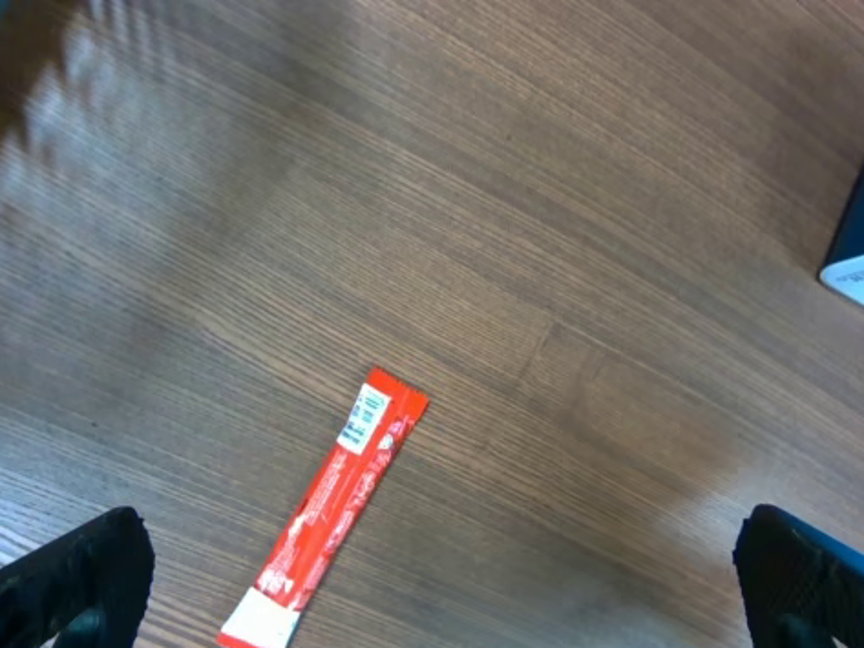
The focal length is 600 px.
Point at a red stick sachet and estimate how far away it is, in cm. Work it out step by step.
Position in the image: (391, 404)
Edge pixels: (300, 506), (346, 533)
Span in pixels = sqrt((346 - 300)**2 + (533 - 506)**2) = 53 px
Actual span ~ 2.7 cm
Depth = focal length * actual span / span in pixels = 600 * 2.7 / 53 = 30.6 cm
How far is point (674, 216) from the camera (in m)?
0.351
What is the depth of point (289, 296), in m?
0.304
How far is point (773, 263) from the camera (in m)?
0.366
